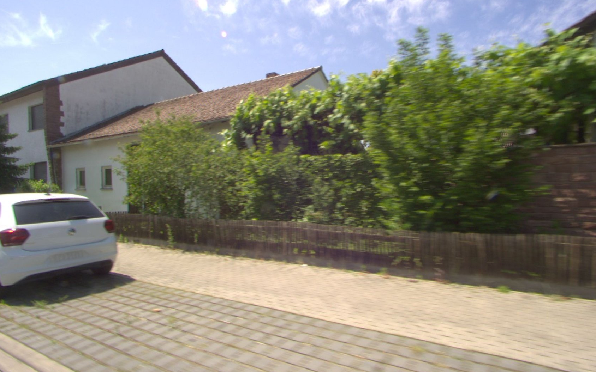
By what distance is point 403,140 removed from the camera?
5.64m

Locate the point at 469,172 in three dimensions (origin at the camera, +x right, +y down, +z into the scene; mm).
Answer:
(2546, -189, 5125)

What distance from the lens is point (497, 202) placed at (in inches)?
219

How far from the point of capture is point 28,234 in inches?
191

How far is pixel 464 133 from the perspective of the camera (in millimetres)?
5461

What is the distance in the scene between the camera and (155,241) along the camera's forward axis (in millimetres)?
9070

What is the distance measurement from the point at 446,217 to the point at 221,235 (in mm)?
4695

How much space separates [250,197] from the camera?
9478 mm

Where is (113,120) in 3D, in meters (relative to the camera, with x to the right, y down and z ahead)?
(-9.87, -3.38, 18.71)

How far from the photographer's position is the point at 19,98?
2005 centimetres

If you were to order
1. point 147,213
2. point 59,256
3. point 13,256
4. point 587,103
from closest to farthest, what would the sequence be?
point 13,256
point 59,256
point 587,103
point 147,213

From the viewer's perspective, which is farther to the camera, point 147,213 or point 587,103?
point 147,213

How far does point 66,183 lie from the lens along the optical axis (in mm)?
17397

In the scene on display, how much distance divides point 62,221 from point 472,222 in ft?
20.6

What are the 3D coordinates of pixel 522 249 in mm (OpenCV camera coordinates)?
(3074, 830, 4687)

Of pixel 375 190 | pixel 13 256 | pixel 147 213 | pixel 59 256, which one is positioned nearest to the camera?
pixel 13 256

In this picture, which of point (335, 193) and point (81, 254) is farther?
point (335, 193)

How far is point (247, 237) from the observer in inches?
291

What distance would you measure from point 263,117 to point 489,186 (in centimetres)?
569

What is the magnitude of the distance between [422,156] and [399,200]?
2.84 ft

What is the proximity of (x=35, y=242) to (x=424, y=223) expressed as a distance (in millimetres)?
5840

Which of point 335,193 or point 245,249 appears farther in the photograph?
point 335,193

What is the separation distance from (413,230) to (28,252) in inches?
232
